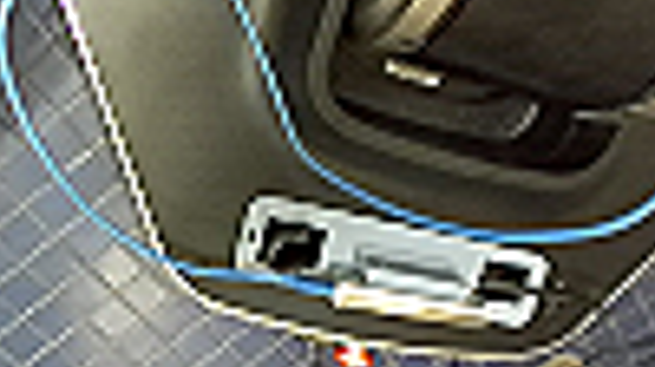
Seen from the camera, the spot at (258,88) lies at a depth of three hundred fifty millimetres.
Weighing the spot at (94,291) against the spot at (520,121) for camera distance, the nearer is the spot at (520,121).
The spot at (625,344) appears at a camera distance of one thousand twenty-nine millimetres.
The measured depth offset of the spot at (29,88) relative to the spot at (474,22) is three hundred eighteen millimetres.
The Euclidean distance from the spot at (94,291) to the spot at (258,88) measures four hundred seventy-five millimetres.
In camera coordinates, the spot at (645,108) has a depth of three hundred fifty-two millimetres.
